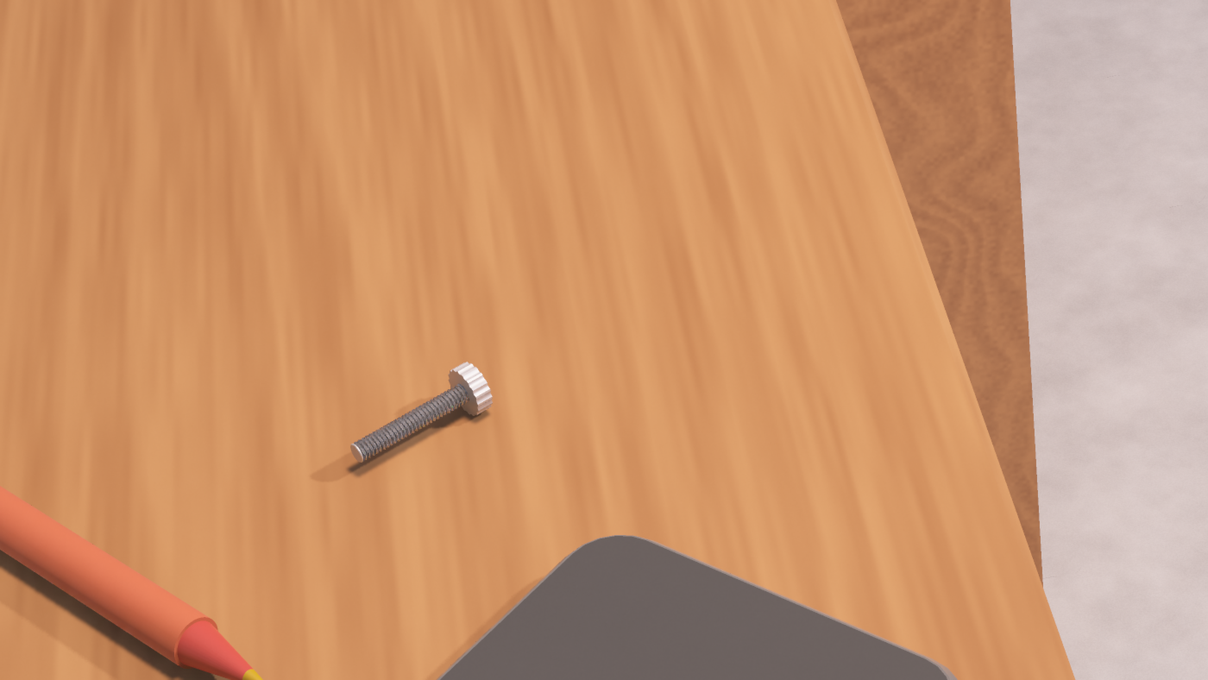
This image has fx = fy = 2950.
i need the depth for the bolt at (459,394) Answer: about 0.541m
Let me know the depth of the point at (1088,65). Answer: about 1.929m
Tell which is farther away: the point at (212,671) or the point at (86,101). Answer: the point at (86,101)
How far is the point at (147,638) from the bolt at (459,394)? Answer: about 0.077m
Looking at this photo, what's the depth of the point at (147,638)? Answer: about 0.500m
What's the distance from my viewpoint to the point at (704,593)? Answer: about 0.487m
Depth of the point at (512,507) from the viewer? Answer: about 0.523m
